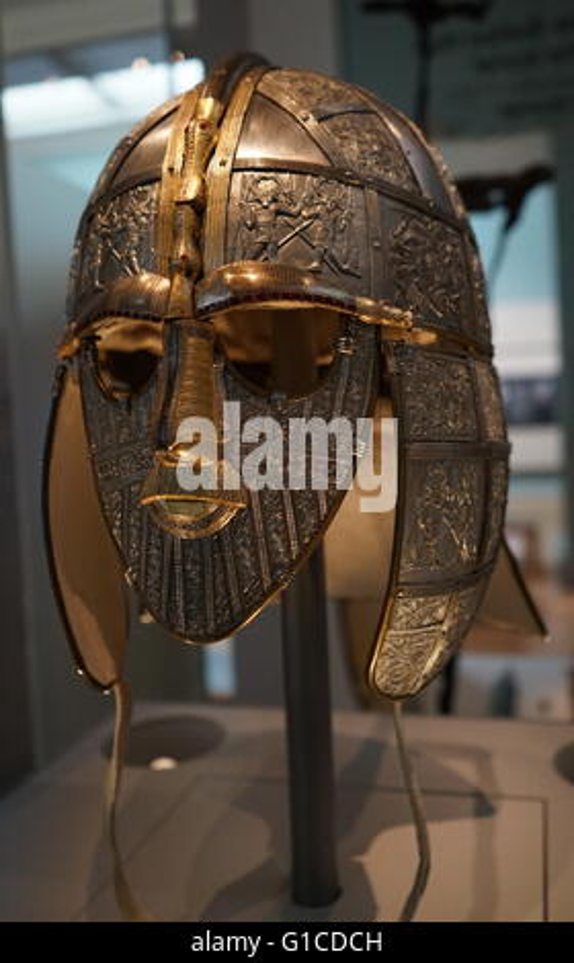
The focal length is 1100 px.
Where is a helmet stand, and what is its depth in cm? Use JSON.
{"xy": [306, 673], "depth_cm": 62.8}
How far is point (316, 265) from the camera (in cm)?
52.2
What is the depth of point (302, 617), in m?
0.629
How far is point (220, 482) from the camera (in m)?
0.514
